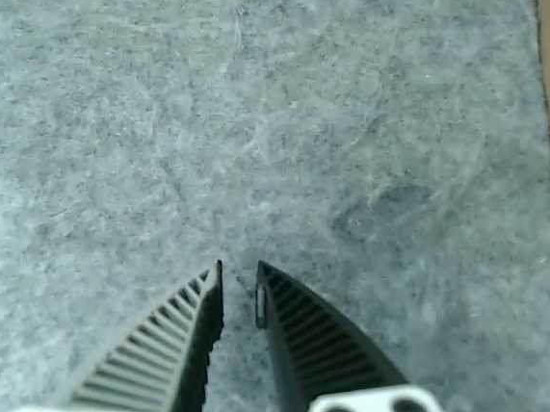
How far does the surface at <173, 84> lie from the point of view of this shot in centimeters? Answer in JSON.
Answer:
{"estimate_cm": 18.8}
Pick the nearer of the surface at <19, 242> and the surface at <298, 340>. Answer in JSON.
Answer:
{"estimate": "surface at <298, 340>"}
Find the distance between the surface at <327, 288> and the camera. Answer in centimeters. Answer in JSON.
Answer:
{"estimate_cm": 16.1}
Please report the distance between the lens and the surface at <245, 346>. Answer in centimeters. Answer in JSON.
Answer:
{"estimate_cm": 15.5}
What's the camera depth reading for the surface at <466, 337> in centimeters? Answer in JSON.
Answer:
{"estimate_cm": 15.5}
